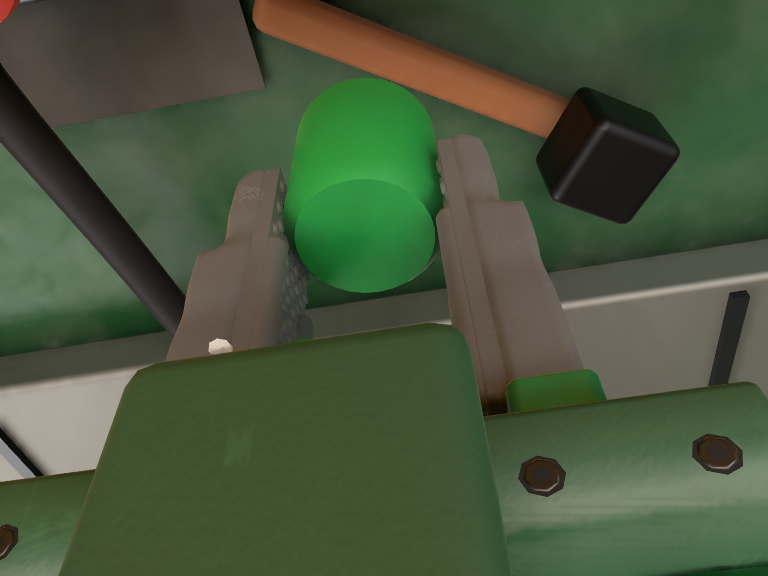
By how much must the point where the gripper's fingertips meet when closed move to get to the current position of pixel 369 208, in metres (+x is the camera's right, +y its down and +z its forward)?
(0.001, 0.004, -0.024)

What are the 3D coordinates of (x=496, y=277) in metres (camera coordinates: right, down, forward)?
(0.018, -0.002, 0.106)

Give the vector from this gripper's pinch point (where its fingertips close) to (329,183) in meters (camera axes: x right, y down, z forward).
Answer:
(-0.007, 0.000, -0.027)

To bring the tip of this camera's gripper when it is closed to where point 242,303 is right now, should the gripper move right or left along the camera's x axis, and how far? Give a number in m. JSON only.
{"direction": "left", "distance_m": 0.021}

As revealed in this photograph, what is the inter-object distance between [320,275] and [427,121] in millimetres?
48

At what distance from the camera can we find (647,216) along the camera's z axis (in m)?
0.416

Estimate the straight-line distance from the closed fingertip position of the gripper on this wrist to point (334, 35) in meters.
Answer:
0.187

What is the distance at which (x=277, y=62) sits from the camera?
343 millimetres

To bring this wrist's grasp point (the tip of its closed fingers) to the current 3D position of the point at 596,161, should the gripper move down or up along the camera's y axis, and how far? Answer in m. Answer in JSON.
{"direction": "up", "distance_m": 0.041}

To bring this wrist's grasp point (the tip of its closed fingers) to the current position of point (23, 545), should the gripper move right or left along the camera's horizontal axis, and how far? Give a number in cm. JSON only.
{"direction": "left", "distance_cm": 3.7}

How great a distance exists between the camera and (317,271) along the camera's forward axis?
0.144 m

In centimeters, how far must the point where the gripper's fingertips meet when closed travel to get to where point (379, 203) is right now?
2.5

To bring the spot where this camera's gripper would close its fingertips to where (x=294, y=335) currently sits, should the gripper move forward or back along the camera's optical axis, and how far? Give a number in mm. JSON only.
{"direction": "back", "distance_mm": 21}

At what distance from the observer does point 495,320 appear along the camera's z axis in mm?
99

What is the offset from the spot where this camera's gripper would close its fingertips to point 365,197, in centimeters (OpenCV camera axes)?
(0.0, 0.2, -2.6)

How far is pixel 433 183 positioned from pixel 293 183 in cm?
2.9

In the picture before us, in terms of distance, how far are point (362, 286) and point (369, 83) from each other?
50 millimetres

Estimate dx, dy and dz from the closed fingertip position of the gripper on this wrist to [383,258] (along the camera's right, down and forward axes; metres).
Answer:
(0.004, 0.014, -0.015)

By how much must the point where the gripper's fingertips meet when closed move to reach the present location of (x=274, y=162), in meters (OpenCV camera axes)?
(-0.061, -0.053, 0.224)

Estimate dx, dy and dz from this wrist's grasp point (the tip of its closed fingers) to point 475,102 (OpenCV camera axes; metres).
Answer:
(0.051, -0.076, 0.181)
